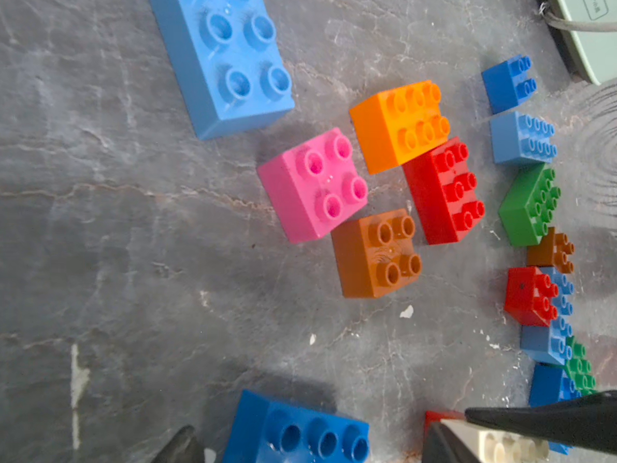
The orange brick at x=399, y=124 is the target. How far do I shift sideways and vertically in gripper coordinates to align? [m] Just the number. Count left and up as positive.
-0.042, 0.059
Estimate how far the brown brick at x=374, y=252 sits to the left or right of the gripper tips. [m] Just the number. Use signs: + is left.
-0.026
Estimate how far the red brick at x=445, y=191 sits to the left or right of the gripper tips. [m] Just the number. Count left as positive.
-0.071
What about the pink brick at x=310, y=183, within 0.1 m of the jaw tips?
Yes
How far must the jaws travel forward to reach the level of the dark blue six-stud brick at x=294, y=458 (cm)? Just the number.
0.6
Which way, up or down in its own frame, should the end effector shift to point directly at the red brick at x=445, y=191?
up
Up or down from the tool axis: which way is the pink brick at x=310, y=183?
up
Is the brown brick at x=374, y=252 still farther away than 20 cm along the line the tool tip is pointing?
No
